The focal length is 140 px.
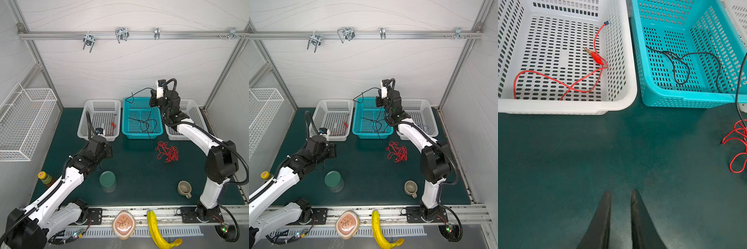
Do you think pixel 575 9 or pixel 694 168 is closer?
pixel 694 168

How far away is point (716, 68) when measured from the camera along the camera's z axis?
373 millimetres

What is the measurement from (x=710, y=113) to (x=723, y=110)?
0.153 feet

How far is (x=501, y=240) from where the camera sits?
0.20 meters

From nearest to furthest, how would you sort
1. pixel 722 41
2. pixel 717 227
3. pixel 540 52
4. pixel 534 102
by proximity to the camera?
pixel 534 102 → pixel 717 227 → pixel 540 52 → pixel 722 41

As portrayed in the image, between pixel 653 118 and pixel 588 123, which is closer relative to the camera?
pixel 588 123

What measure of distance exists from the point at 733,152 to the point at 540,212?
42.0 cm

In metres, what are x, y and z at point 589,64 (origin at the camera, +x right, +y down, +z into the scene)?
(-0.082, -0.139, 0.339)

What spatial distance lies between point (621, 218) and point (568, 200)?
9.4cm

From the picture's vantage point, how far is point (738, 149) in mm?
350

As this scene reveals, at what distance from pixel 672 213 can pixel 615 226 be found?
4.27 inches

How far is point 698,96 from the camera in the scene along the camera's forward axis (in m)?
0.24

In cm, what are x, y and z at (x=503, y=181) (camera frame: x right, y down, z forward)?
(-19.3, 8.7, 22.6)

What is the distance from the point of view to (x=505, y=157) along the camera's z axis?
0.24 metres

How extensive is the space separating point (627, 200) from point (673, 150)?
0.14 meters

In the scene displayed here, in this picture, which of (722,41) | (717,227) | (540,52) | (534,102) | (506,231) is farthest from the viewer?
(722,41)

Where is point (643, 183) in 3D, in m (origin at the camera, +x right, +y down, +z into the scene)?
(0.039, 0.106, 0.274)

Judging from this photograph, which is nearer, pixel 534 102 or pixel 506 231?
pixel 534 102

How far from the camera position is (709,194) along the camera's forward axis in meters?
0.29

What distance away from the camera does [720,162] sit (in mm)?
327

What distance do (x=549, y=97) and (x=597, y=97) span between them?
0.10 metres

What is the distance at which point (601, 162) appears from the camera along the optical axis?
0.27 m

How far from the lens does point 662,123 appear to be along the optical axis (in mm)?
330
